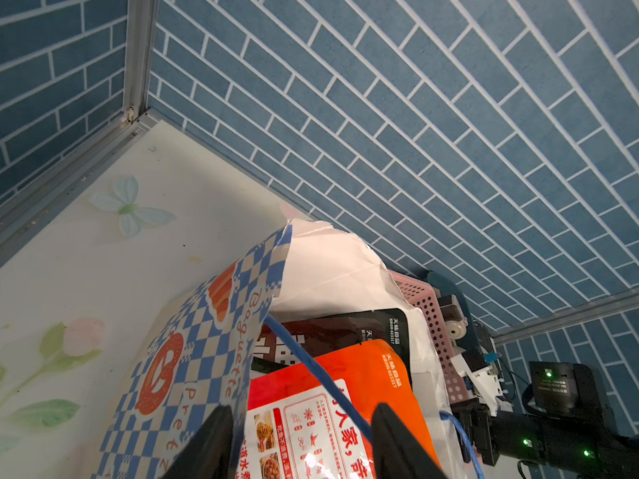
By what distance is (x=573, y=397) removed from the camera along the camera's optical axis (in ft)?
1.09

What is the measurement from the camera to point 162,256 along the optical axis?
0.41m

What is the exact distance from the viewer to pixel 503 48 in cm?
45.2

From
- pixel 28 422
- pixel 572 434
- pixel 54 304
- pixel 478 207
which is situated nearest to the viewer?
pixel 28 422

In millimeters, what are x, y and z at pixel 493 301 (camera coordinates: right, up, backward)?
(540, -184, -867)

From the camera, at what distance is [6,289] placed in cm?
28.7

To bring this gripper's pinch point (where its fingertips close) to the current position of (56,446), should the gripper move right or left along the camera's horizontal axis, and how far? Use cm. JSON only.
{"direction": "left", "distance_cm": 26.9}

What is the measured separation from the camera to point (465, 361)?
409 millimetres

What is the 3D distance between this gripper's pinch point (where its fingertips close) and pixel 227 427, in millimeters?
26

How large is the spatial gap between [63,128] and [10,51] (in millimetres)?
139

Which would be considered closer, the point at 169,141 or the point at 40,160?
the point at 40,160

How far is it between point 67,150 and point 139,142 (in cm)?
11.2

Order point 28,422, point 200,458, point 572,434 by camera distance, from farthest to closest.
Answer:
point 572,434, point 28,422, point 200,458

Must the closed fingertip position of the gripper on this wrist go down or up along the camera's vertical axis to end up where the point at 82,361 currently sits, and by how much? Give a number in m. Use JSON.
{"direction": "down", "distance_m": 0.080}

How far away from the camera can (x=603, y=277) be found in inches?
29.08

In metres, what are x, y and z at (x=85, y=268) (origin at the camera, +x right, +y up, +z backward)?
(-0.321, -0.037, -0.344)

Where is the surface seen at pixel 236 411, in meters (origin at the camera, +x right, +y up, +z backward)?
(-0.030, -0.057, -0.091)

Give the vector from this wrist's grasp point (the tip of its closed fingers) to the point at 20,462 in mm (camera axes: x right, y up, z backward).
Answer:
(-287, -148, -139)

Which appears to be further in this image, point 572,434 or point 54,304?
point 572,434

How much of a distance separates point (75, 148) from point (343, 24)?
50.1 centimetres

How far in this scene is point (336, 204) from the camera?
2.227 feet

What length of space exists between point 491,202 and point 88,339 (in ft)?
2.50

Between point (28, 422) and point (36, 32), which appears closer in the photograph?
point (28, 422)

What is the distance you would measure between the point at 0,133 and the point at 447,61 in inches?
25.58

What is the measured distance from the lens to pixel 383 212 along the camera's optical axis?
2.225ft

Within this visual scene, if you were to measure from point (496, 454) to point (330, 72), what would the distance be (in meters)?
0.62

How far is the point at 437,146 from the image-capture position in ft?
1.82
